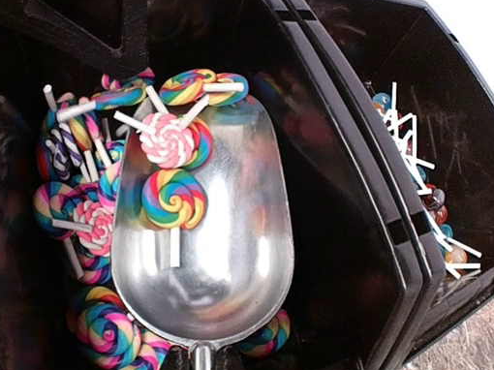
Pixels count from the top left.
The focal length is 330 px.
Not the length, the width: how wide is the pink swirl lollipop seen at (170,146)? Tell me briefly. About 2.1 centimeters.
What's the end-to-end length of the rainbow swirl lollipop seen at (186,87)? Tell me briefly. Roughly 2.4 centimeters.
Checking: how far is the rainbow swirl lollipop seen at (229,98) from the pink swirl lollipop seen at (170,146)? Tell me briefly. I'd say 3.3 centimeters.
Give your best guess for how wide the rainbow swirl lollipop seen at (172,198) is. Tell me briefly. About 2.4 centimeters, judging by the image.
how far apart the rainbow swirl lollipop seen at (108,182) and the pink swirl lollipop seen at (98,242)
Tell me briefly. It's about 2.6 centimeters.
